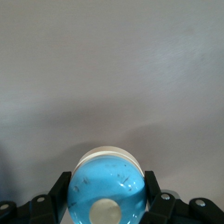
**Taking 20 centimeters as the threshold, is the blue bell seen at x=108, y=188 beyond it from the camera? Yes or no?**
no

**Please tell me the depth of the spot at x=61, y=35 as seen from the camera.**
20.1 centimeters

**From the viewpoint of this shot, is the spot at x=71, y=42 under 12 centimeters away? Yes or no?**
no

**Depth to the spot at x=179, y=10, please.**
19.1 centimeters

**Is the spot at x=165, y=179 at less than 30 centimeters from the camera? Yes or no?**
yes

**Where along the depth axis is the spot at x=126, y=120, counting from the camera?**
20.7 centimeters

